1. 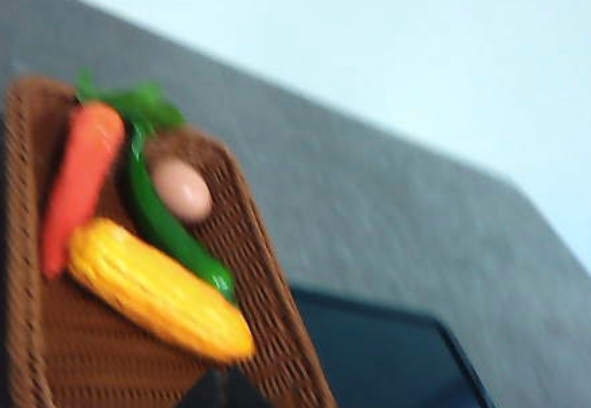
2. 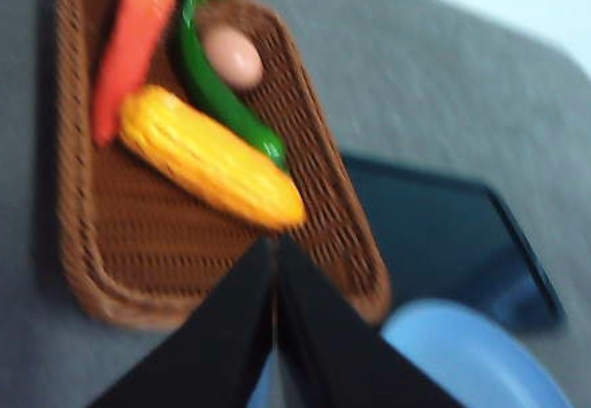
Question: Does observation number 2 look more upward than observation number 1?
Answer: no

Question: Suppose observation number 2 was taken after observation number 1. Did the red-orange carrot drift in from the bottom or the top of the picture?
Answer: the bottom

